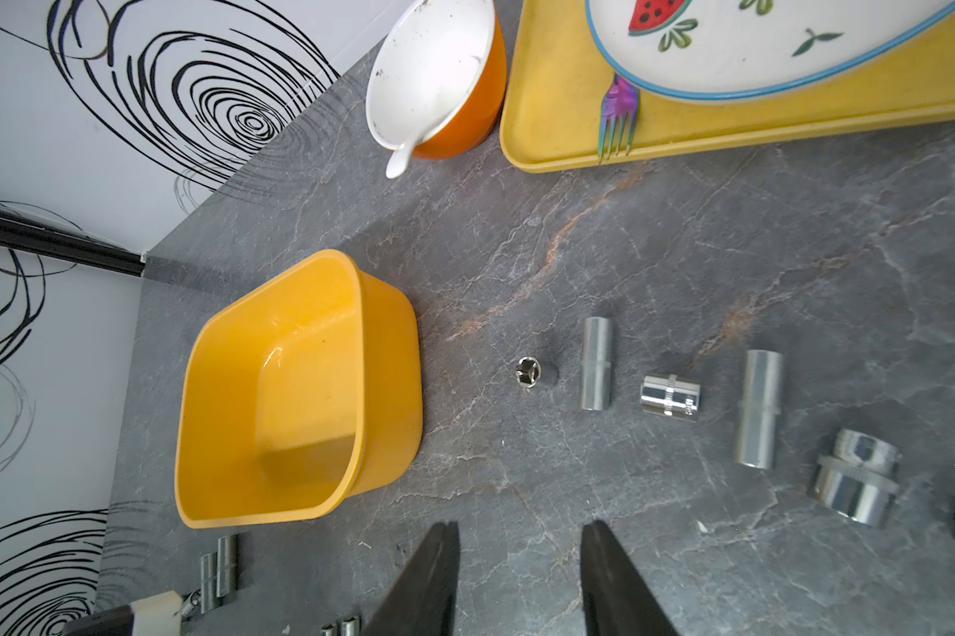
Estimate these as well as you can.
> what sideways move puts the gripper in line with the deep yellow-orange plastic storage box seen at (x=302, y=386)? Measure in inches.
Left: 8.1 inches
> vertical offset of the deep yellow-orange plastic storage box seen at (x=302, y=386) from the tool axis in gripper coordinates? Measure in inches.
Down: 4.5 inches
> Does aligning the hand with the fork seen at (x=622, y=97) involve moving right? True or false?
True
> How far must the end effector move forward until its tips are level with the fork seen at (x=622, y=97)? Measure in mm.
Approx. 204 millimeters
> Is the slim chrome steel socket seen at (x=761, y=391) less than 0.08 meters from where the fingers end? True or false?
False
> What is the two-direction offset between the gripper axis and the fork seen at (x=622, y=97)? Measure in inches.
Right: 2.5 inches, then up: 4.2 inches
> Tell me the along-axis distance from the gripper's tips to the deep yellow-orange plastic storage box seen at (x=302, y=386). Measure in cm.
Approx. 22.5 centimeters
